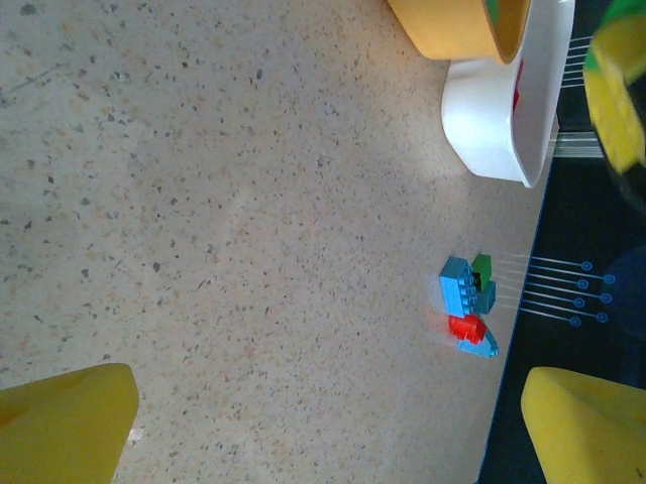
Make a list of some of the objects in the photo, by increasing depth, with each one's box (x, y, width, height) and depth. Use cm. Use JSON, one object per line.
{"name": "yellow plastic container", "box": [389, 0, 142, 64], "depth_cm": 25.9}
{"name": "white plastic bin", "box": [442, 0, 133, 188], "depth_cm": 31.4}
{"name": "blue toy brick", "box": [440, 256, 36, 62], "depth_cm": 40.5}
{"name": "red toy brick", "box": [448, 315, 40, 29], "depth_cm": 43.8}
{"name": "blue toy brick", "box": [457, 330, 43, 28], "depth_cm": 47.1}
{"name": "green toy brick", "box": [471, 254, 22, 37], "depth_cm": 48.1}
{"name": "blue toy brick", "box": [473, 280, 23, 35], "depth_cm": 48.5}

